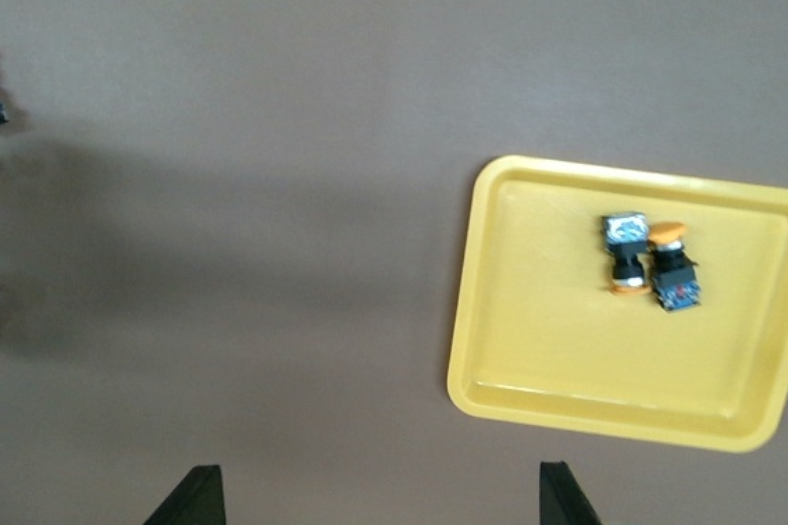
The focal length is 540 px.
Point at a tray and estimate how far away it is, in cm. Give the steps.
Pixel: (526, 360)
Endpoints: (623, 436), (659, 173)
Size in pixels = √((659 − 623)² + (436 − 173)²) = 265 px
Actual size ≈ 26.4 cm
Distance = focal length × actual size ÷ size in pixels = 540 × 26.4 ÷ 265 = 53.8 cm
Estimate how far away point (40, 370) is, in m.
0.605
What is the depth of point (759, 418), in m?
0.537
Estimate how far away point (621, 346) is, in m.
0.551
